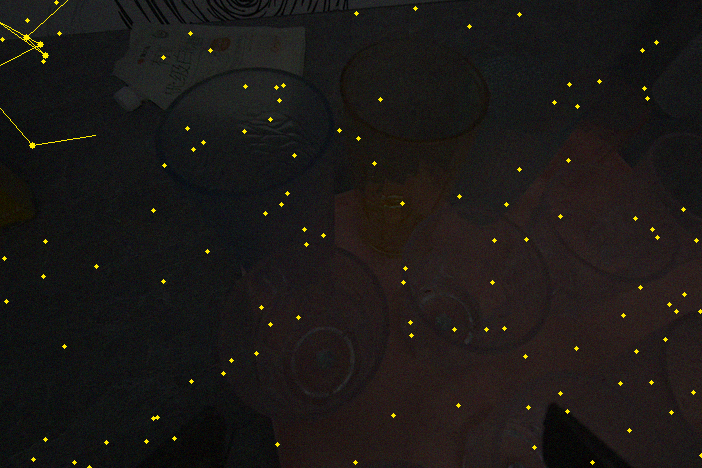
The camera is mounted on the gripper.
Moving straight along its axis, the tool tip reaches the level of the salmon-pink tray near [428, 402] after 10.1 cm.
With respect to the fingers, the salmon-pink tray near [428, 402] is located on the right.
